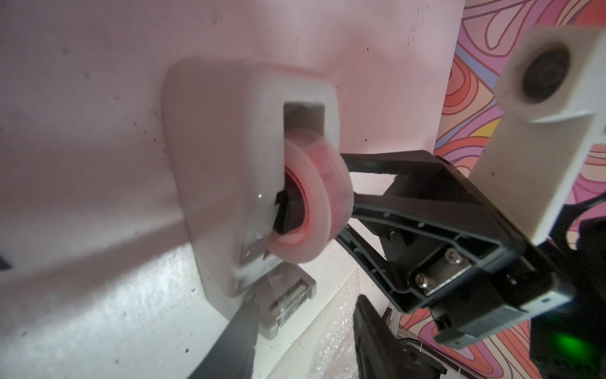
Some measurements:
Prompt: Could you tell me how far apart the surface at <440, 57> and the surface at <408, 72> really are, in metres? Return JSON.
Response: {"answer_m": 0.173}

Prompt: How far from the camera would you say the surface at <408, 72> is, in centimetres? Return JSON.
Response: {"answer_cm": 27.5}

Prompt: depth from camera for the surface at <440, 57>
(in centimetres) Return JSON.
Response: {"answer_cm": 38.2}

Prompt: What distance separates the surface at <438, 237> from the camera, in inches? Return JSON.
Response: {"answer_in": 4.0}

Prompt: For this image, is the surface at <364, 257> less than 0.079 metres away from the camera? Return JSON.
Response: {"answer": false}

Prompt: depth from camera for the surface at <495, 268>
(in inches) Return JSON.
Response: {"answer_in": 3.9}

